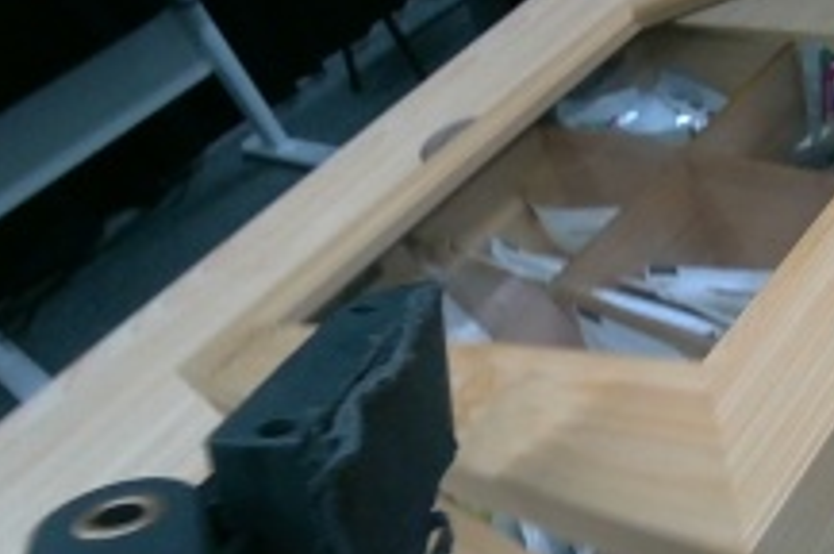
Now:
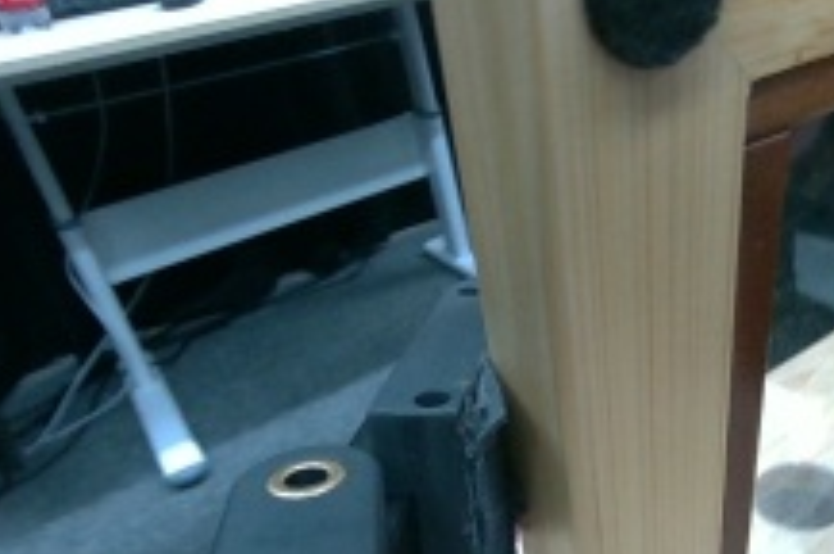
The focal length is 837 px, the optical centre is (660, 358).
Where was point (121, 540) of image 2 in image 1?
hidden
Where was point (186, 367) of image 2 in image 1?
[39, 332]
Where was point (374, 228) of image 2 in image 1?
[185, 147]
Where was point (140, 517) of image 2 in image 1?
hidden
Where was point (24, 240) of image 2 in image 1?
out of view
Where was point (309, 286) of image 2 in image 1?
[139, 221]
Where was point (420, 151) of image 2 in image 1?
[196, 48]
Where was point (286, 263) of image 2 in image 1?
[107, 206]
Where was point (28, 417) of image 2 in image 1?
out of view
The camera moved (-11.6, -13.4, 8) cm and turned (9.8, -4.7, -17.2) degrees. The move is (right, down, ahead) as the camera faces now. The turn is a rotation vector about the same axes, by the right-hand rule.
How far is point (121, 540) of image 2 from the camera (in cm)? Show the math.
Same point in image 1: hidden, so can't triangulate
Depth by eye ~ 138.2 cm
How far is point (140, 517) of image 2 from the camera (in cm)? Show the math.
Same point in image 1: hidden, so can't triangulate
Depth by eye ~ 142.6 cm
